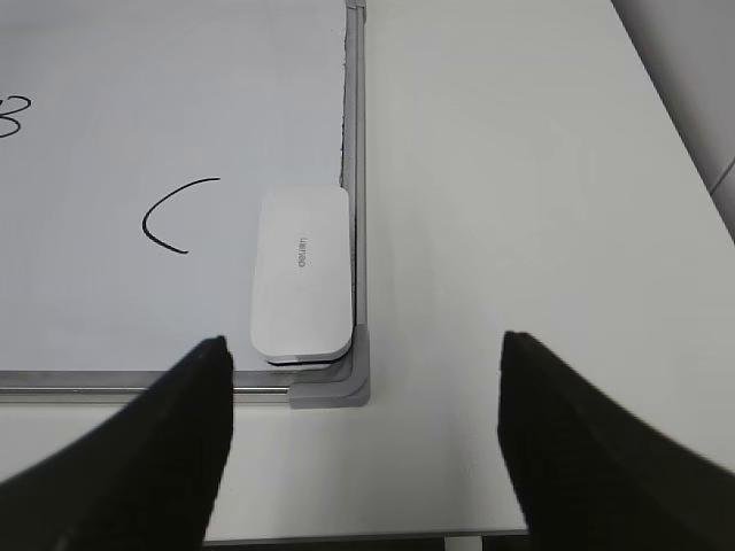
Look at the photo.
1. If you stretched a string from the spot at (118, 196) straight to the spot at (562, 281), how long would it be?
A. 0.518 m B. 0.137 m C. 0.333 m D. 0.214 m
C.
2. What distance is the spot at (365, 219) from the camera at?
A. 0.258 m B. 0.156 m C. 0.427 m D. 0.094 m
C.
3. What's the 3D distance the spot at (381, 171) to the spot at (200, 245)?
A. 0.313 m B. 0.038 m C. 0.077 m D. 0.155 m
D.
4. Distance from the spot at (528, 242) to the spot at (688, 427)?
A. 0.155 m B. 0.088 m
A.
